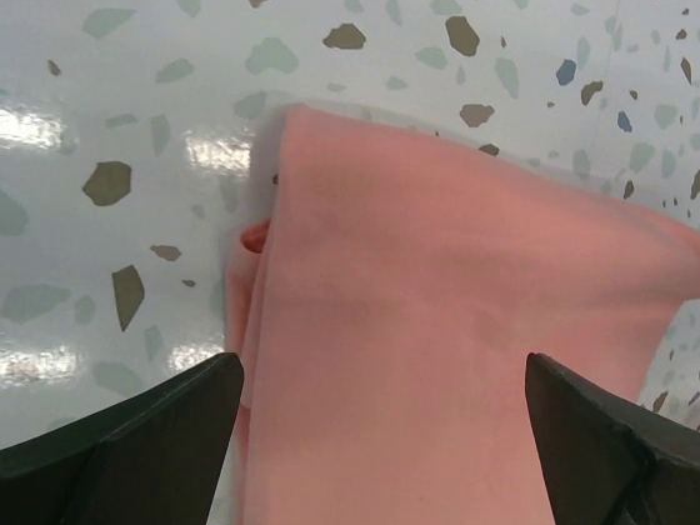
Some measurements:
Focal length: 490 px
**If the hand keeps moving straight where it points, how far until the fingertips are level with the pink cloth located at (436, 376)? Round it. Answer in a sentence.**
Ignoring sideways offset, the pink cloth located at (436, 376) is ahead of the fingertips along the gripper's pointing direction by 5 cm.

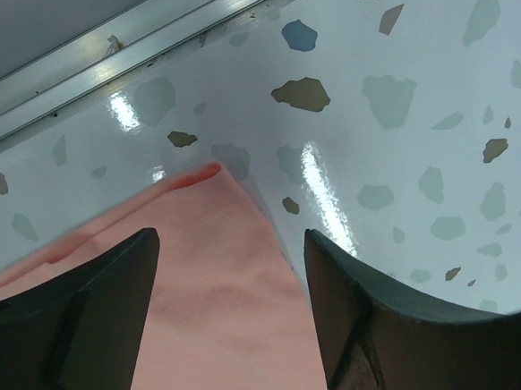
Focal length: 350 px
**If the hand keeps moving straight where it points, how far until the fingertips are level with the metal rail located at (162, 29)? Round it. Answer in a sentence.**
Ignoring sideways offset, the metal rail located at (162, 29) is ahead of the fingertips along the gripper's pointing direction by 8 cm.

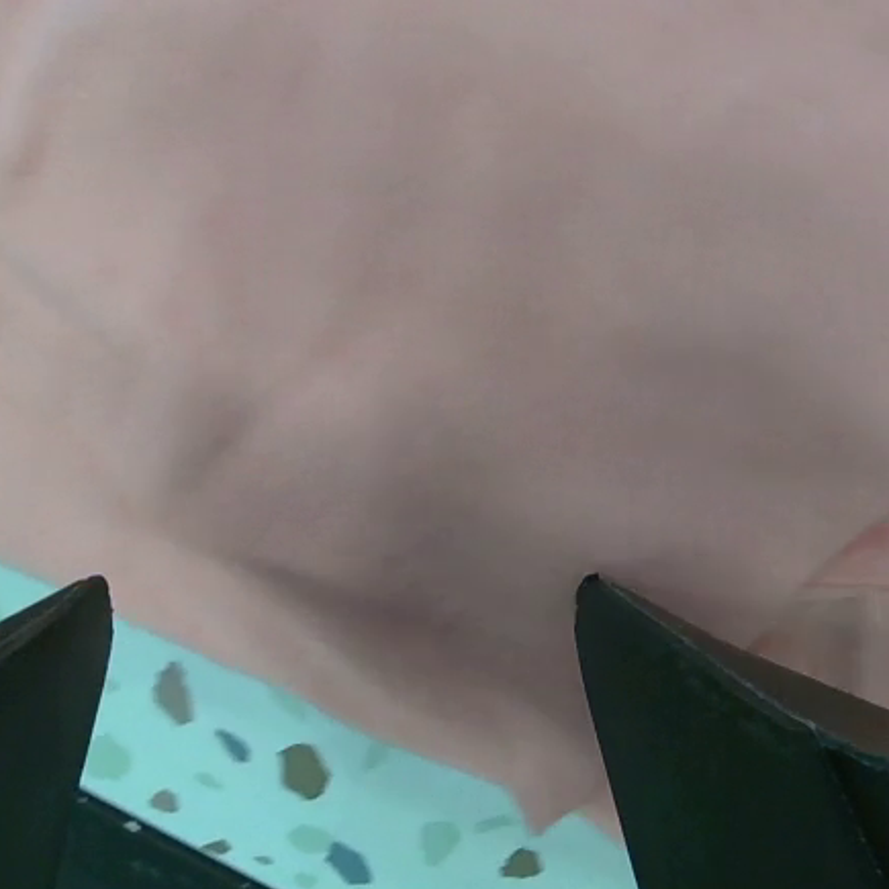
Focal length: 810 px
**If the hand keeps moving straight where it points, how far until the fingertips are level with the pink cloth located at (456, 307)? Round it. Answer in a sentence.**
Ignoring sideways offset, the pink cloth located at (456, 307) is ahead of the fingertips along the gripper's pointing direction by 4 cm.

